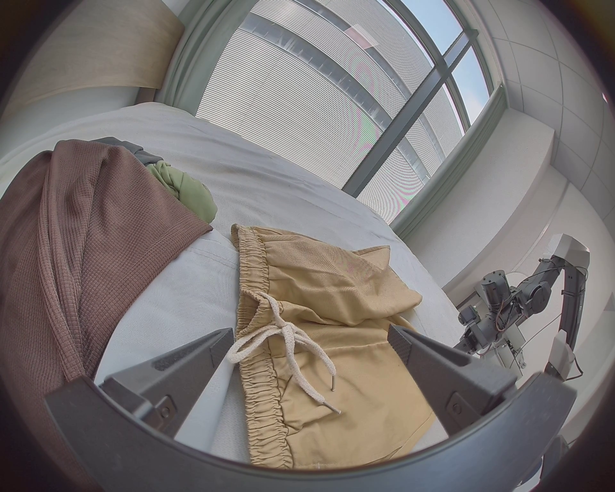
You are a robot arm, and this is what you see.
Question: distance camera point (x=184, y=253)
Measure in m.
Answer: about 0.131 metres

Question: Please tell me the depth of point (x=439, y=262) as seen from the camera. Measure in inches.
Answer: about 63.7 inches

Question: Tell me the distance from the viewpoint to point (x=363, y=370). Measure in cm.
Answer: about 18.0 centimetres

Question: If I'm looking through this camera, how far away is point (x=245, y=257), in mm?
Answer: about 167 millimetres

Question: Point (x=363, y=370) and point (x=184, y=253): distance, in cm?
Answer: about 24.8 centimetres

